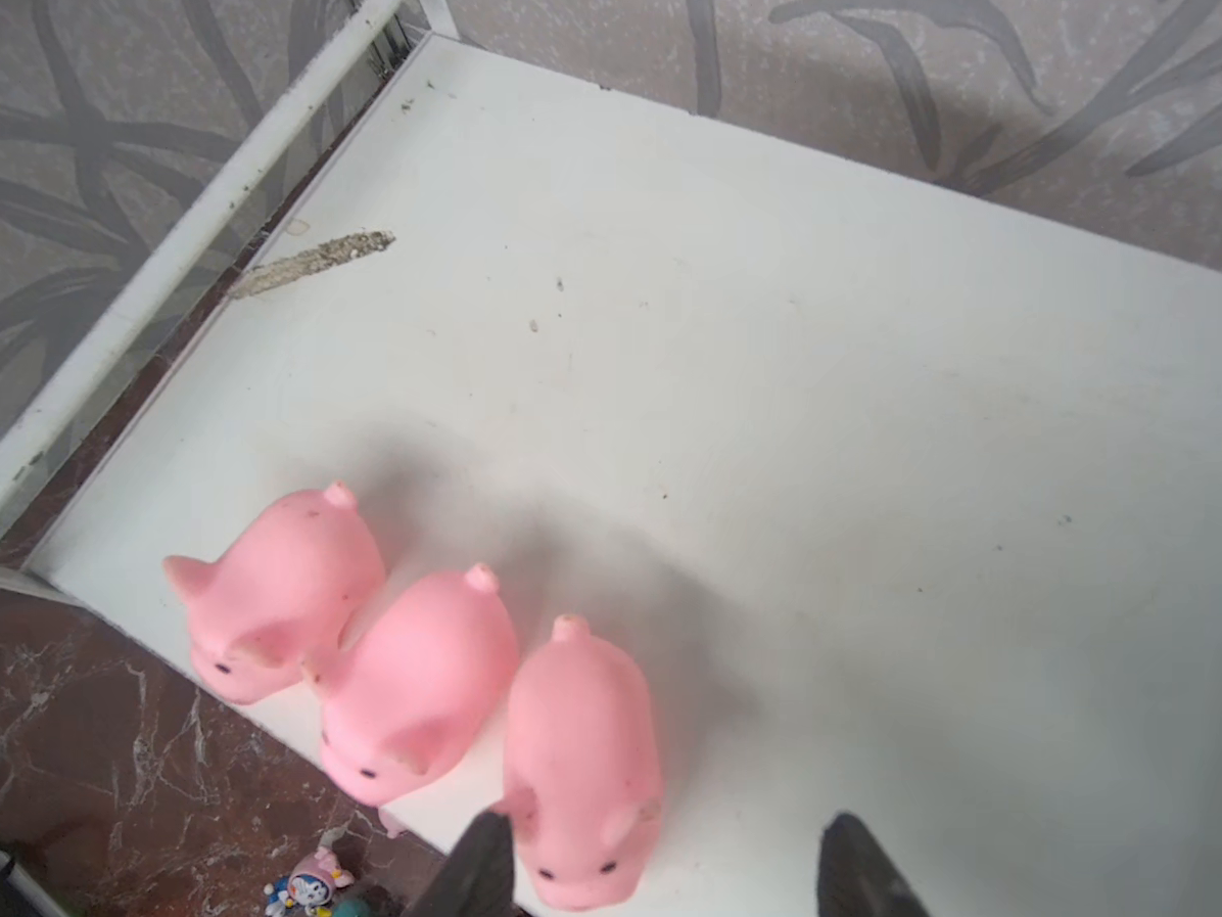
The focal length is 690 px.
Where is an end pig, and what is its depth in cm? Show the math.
Location: (581, 755)
Edge pixels: (504, 758), (664, 772)
Size in the image = √((664 - 504)² + (772 - 758)²) = 161 px
Real size ≈ 3.0 cm
Distance from the camera = focal length × real size / size in the image = 690 × 3.0 / 161 = 12.9 cm
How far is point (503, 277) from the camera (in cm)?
20.1
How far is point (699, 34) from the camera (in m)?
0.57
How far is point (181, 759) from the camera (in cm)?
49.5
